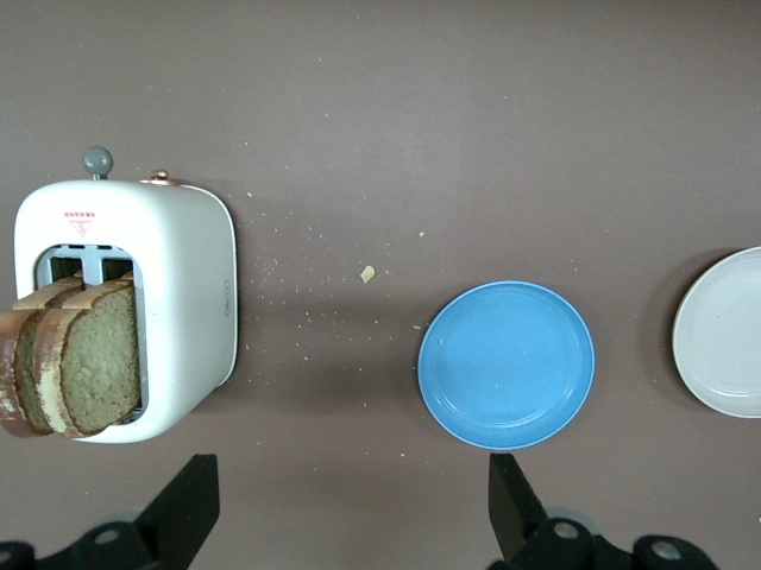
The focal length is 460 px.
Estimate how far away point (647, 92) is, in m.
0.490
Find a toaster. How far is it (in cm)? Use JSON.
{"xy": [159, 228], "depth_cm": 36.5}
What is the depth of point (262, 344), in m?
0.541
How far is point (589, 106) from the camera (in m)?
0.493
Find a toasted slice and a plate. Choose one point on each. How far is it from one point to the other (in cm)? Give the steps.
Toasted slice: pixel (86, 343), depth ≈ 32.8 cm
Plate: pixel (505, 362), depth ≈ 53.7 cm
Difference across the image ≈ 35.8 cm
Depth difference = 53.7 - 32.8 = 20.9 cm
Total distance = sqrt(difference across the image^2 + depth difference^2) = sqrt(35.8^2 + 20.9^2) = 41.5 cm
